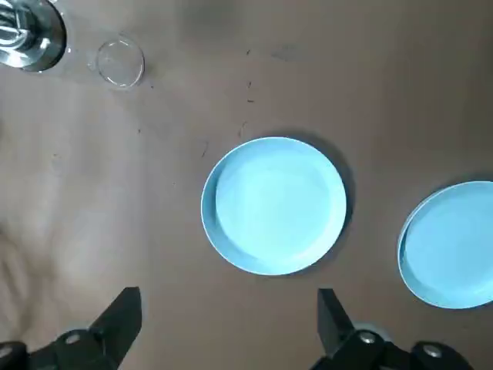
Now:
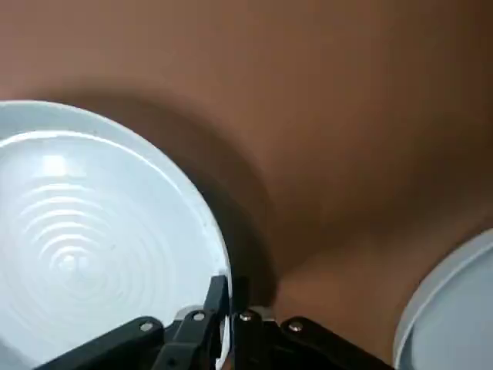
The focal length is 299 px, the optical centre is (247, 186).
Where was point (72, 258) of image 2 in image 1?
[263, 207]
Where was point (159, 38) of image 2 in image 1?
[309, 121]
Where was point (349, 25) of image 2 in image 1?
[378, 116]
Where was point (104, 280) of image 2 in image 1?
[276, 216]
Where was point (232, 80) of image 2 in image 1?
[335, 136]
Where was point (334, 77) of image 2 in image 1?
[373, 134]
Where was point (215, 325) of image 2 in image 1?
on the gripper
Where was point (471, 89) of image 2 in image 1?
[423, 138]
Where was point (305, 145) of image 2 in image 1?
[361, 159]
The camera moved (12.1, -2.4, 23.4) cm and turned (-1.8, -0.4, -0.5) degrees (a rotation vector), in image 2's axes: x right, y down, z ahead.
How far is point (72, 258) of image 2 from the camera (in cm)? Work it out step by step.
Same point in image 1: (263, 207)
Lens distortion: small
With the camera's turn undone = (263, 207) rotated by (1.8, 0.4, 0.5) degrees = (265, 198)
Shift in x = 265 - 72 = 193 px
Pixels from centre = 265 - 247 = 18 px
Depth = (focal length * move right - pixels from centre * move ahead) / shift = (299 * 12.1 - 18 * 23.4) / 193 = (3617.9 - 421.2) / 193 = 3196.7 / 193 = 16.6 cm
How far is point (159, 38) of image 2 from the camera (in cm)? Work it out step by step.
Same point in image 1: (309, 121)
Lens distortion: small
With the camera's turn undone = (309, 121) rotated by (1.8, 0.4, 0.5) degrees = (312, 112)
Shift in x = 312 - 159 = 153 px
Pixels from centre = 312 - 247 = 65 px
Depth = (focal length * move right - pixels from centre * move ahead) / shift = (299 * 12.1 - 65 * 23.4) / 153 = (3617.9 - 1521) / 153 = 2096.9 / 153 = 13.7 cm
